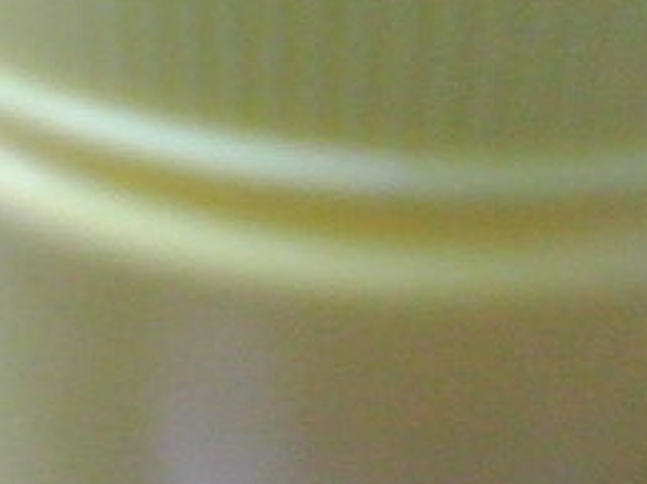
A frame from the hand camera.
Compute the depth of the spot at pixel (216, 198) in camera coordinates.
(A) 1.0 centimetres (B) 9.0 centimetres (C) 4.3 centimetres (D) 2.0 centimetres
B
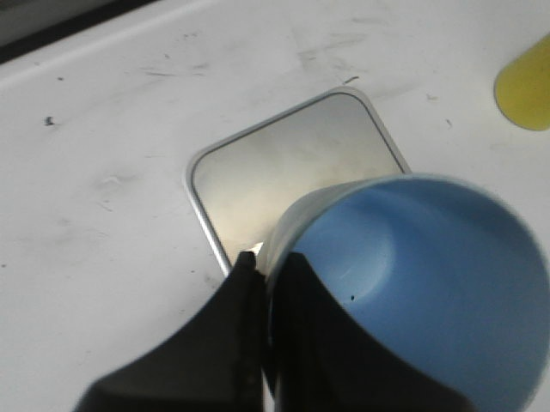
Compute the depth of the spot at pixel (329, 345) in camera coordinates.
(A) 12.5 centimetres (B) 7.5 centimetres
B
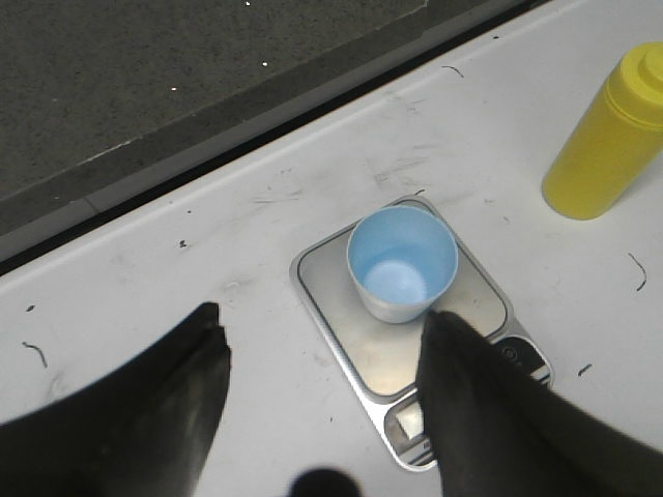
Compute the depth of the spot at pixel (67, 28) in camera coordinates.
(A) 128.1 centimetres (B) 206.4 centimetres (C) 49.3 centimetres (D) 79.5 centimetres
C
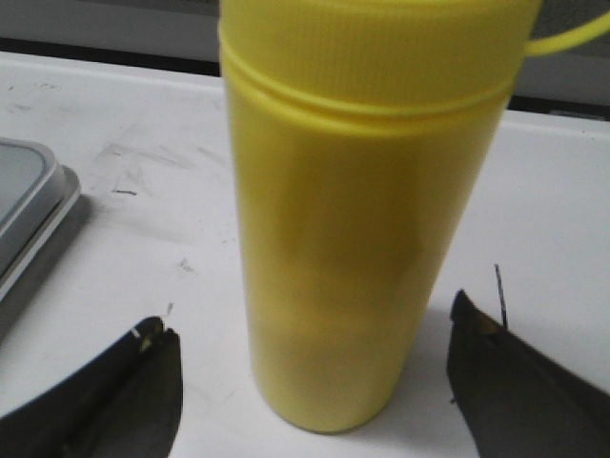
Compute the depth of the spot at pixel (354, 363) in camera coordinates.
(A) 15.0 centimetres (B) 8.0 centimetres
A
